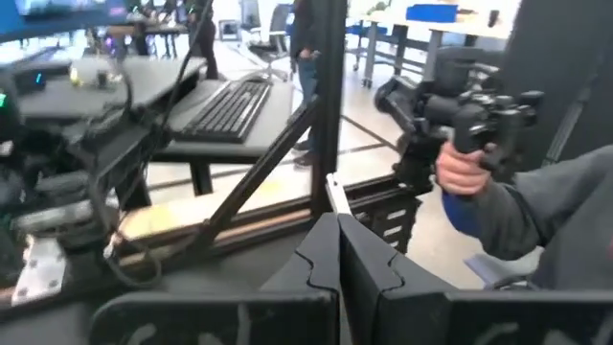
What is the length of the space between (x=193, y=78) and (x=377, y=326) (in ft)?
4.005

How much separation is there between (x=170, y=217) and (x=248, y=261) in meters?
0.192

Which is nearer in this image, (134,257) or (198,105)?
(134,257)

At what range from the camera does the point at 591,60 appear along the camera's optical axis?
1920 millimetres

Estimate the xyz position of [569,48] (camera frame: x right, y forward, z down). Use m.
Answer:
(1.675, 1.974, -0.820)

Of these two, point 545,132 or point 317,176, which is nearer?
point 317,176

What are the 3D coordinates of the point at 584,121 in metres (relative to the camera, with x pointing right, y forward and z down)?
(1.832, 2.038, -0.363)

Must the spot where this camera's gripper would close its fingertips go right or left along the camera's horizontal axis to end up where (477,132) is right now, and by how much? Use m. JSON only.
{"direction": "right", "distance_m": 0.240}

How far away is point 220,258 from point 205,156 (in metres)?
0.299

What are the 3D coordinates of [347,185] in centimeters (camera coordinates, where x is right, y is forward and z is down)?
(8.4, 68.5, 2.1)

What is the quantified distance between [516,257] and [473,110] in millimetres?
466

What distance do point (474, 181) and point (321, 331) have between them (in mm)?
581

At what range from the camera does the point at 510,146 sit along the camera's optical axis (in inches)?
18.05

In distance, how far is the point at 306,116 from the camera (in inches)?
18.95

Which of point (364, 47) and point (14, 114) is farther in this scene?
point (364, 47)

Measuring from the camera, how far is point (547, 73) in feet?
6.867

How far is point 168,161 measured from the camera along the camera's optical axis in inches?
28.41

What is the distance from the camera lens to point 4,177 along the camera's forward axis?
26.4cm

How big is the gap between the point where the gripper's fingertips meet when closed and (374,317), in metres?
0.046

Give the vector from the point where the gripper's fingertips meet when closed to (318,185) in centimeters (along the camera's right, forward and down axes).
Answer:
(0.6, 43.7, -0.2)

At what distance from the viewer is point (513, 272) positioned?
820mm

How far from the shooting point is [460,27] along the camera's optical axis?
367.6cm

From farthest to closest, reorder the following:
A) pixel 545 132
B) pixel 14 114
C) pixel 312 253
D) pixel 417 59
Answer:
pixel 417 59
pixel 545 132
pixel 14 114
pixel 312 253

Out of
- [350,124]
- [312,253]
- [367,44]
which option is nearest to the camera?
[312,253]

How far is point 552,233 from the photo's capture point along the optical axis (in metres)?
0.664

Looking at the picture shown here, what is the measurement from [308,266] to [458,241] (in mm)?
2008

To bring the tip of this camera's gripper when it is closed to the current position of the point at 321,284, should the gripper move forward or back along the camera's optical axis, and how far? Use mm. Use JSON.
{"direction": "back", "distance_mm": 50}
